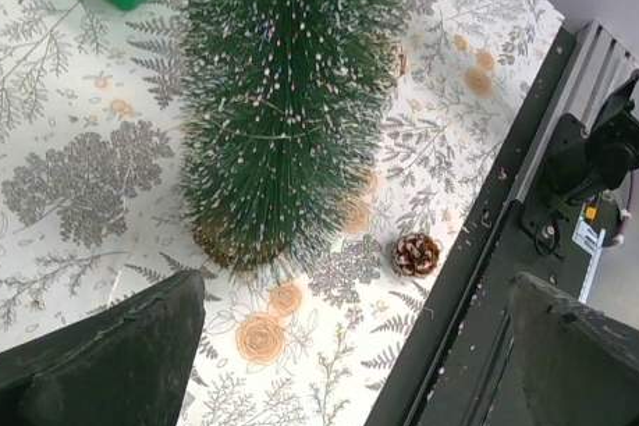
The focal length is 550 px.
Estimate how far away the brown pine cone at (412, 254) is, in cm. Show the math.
Actual span: about 4.1 cm
Endpoints: (394, 254), (439, 254)
Apparent span = 439 - 394 = 45 px
Depth = focal length * actual span / apparent span = 550 * 4.1 / 45 = 50.1 cm
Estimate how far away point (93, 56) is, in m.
0.46
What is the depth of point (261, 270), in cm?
46.0
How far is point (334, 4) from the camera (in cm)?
18.7
